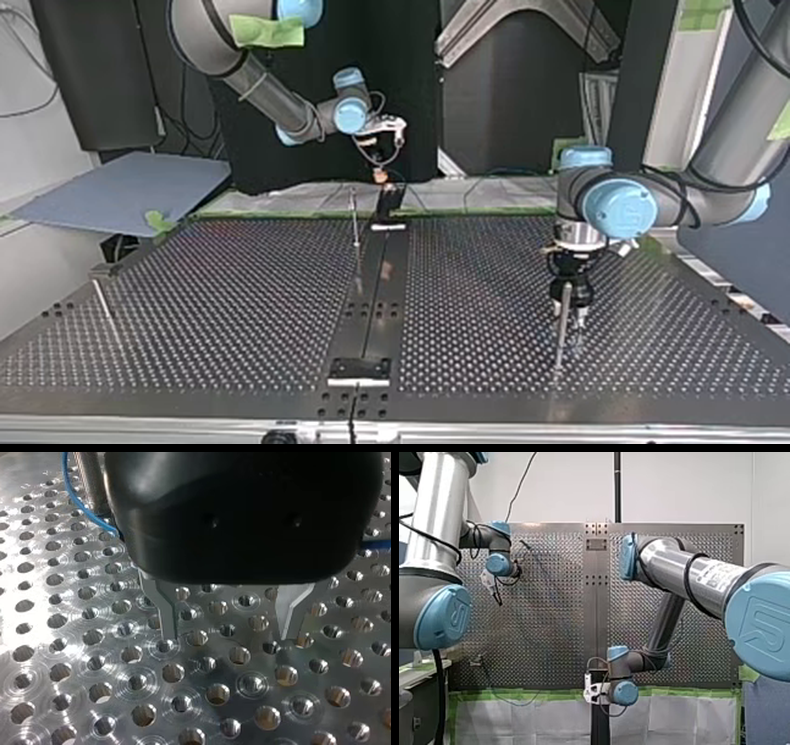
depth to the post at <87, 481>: 21.2 centimeters.
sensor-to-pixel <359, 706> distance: 13.5 centimeters.
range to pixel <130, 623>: 16.7 centimeters.
